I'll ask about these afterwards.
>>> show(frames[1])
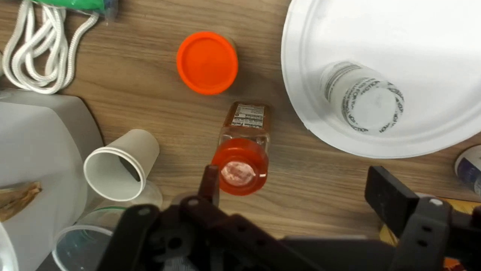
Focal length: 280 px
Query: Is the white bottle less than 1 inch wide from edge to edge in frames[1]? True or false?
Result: false
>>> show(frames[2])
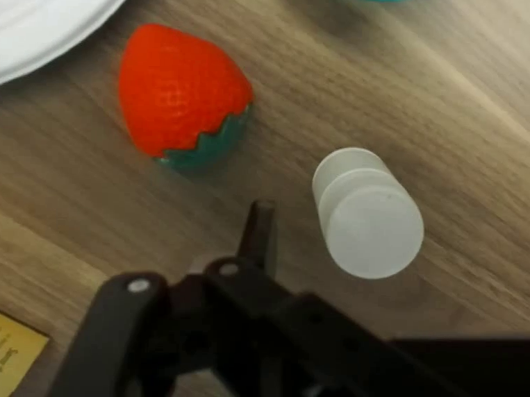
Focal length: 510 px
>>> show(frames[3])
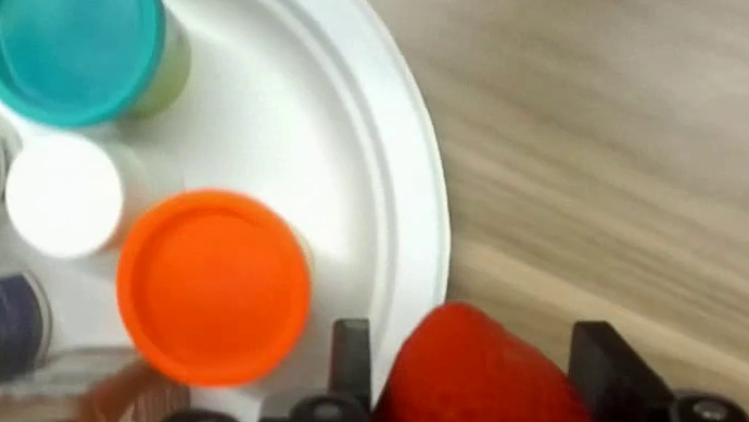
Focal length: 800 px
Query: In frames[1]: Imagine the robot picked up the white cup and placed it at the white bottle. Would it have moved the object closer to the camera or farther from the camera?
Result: closer
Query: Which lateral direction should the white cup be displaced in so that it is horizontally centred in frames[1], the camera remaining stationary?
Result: right
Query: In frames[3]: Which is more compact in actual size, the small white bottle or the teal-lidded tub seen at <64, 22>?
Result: the small white bottle
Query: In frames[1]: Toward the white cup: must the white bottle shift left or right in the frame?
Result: left
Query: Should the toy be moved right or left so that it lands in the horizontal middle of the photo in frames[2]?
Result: right
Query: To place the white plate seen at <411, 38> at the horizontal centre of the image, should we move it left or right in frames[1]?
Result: left
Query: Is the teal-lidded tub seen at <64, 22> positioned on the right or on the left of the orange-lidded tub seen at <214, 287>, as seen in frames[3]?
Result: left
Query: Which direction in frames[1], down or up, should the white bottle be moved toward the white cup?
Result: down
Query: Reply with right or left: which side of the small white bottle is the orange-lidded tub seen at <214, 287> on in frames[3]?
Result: right
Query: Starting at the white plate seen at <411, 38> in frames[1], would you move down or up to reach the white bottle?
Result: down
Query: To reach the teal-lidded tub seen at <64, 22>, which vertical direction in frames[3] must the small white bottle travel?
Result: up
